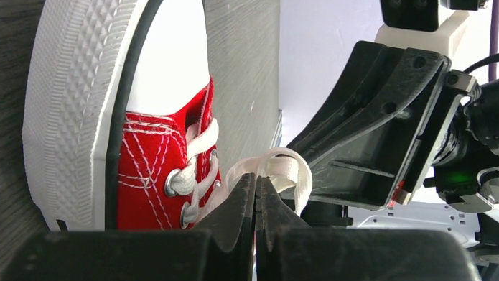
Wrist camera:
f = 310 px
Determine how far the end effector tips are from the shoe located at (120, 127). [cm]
The shoe located at (120, 127) is 7.5 centimeters away.
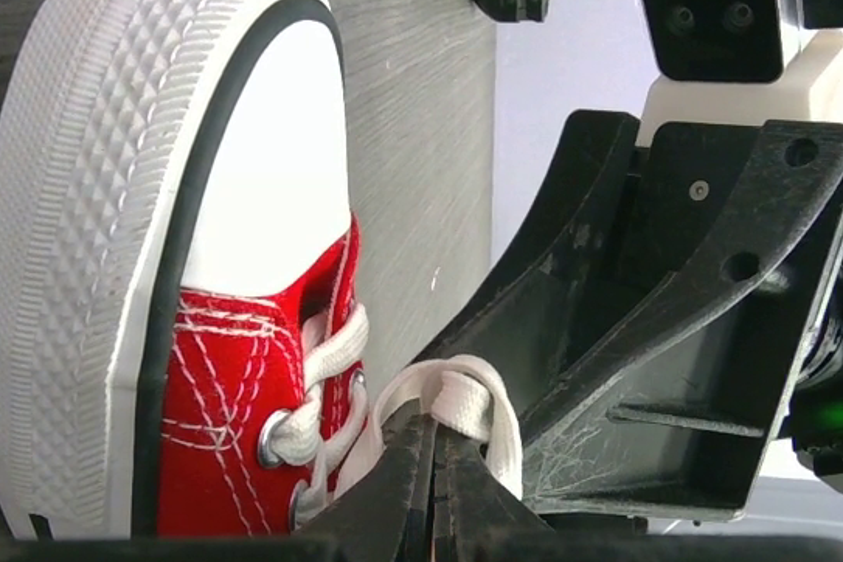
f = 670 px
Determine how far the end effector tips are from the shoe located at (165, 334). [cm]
The shoe located at (165, 334) is 7.1 centimeters away.
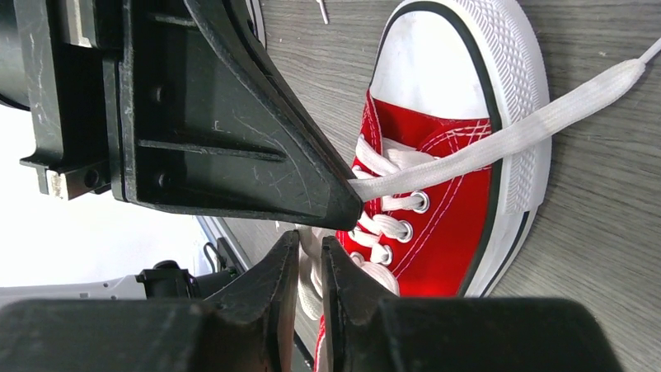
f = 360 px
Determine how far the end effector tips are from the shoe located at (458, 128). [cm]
The shoe located at (458, 128) is 7.4 centimeters away.
